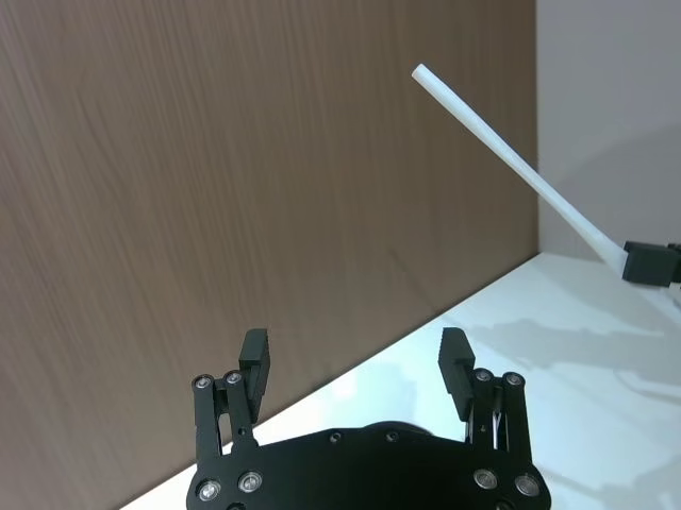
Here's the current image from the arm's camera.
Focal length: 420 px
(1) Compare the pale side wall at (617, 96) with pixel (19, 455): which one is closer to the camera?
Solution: pixel (19, 455)
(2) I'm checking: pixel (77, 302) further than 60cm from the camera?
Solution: no
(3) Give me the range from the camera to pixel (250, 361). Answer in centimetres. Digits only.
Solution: 16.5
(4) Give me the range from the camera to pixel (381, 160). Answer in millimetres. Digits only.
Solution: 527
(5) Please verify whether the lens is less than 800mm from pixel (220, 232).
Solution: yes
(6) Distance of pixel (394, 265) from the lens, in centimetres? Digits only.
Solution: 57.5
